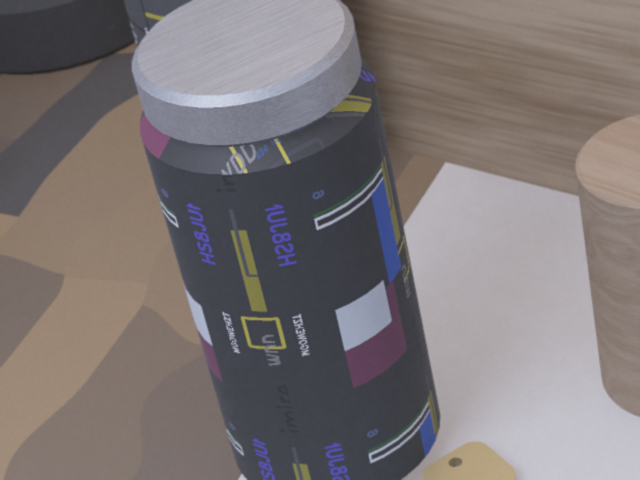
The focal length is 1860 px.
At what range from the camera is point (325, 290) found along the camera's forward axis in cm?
47.5

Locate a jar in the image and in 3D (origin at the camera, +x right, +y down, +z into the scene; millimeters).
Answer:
[289, 236], at (-8, -1, 463)

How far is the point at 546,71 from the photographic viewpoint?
59.6 cm

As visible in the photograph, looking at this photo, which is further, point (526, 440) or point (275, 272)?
point (526, 440)

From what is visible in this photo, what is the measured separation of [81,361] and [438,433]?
0.415 ft

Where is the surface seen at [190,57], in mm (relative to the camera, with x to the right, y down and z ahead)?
(-32, -45, 460)

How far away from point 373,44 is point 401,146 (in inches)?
1.66

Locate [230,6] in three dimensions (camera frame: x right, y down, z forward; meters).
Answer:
(-0.023, -0.060, 0.477)

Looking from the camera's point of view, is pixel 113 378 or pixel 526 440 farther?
pixel 113 378

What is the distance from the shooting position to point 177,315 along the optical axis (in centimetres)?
60.9

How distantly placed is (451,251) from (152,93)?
183 millimetres

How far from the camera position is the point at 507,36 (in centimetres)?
59.7

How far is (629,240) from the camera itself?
1.611 ft

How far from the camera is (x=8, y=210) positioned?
677 millimetres

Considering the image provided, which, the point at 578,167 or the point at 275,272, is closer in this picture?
the point at 275,272

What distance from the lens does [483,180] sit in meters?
0.639

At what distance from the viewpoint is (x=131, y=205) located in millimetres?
665
